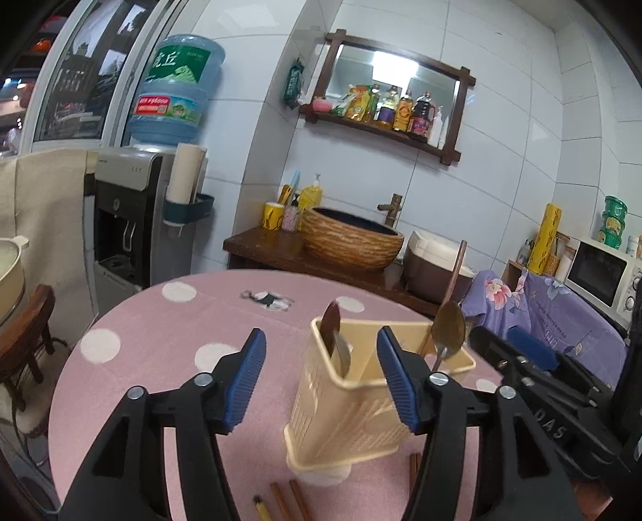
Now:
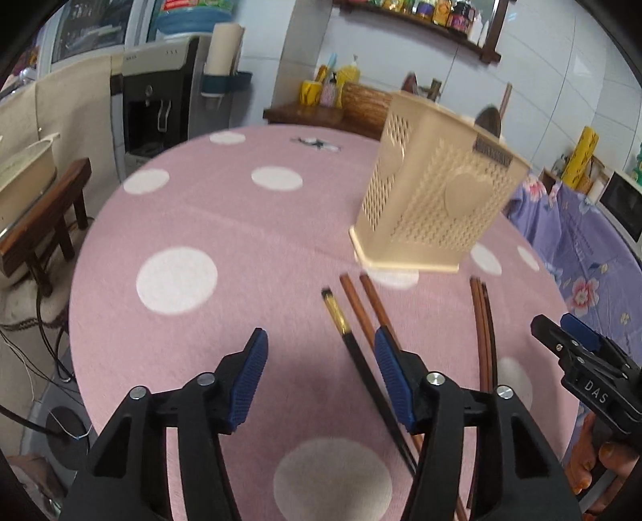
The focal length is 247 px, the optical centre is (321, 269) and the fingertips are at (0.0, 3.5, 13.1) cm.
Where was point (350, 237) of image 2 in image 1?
[283, 438]
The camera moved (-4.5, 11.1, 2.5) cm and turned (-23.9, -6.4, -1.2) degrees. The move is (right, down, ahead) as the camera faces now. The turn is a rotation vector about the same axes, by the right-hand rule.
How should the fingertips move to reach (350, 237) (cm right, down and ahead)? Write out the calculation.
Match in image 1: (283, 438)
Lens distortion: too large to triangulate
Estimated depth ~ 25.5 cm
Right of the camera = (x - centre x) * depth / focal length = (350 - 321) * 25.5 / 247 = 3.0 cm
Down from the camera = (y - centre y) * depth / focal length = (237 - 269) * 25.5 / 247 = -3.3 cm
From the fingertips = (right, down, depth) - fingertips = (3.0, -3.3, 25.5) - (0.0, 3.5, 13.1) = (3.0, -6.8, 12.4) cm
Between the fingers? no
